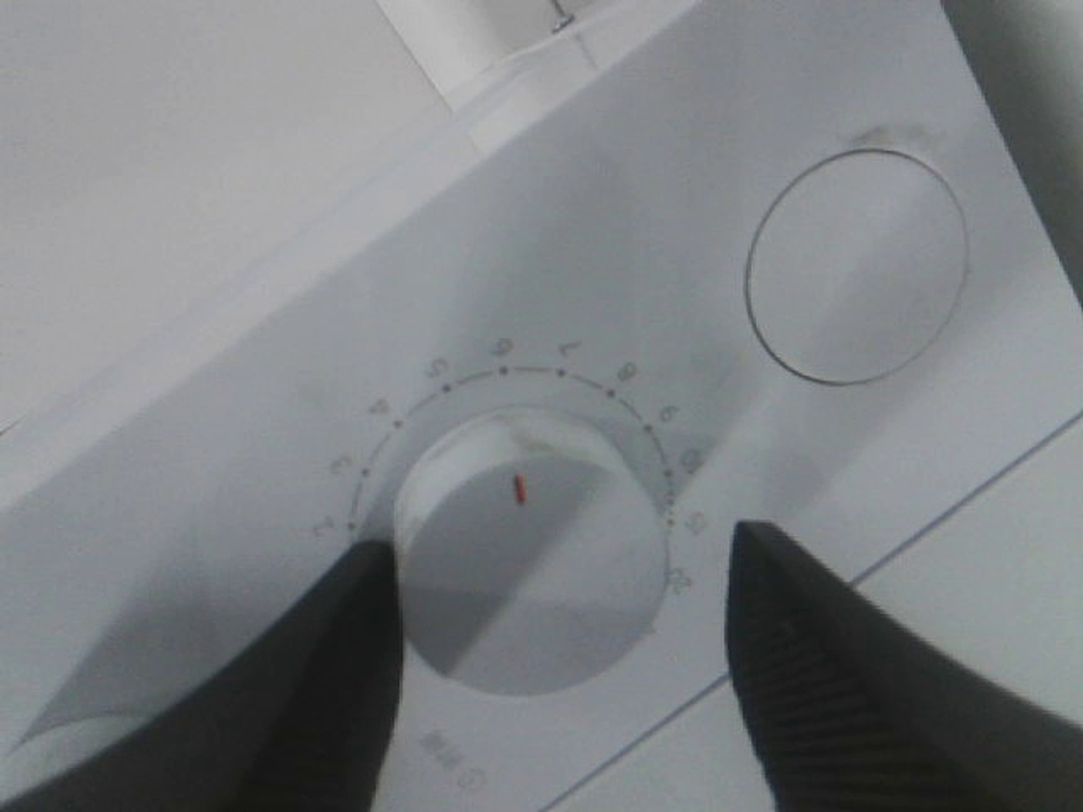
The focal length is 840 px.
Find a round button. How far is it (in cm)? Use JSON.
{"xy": [855, 279], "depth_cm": 12.7}
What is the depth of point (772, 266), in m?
0.124
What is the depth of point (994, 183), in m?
0.128
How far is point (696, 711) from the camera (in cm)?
13.8
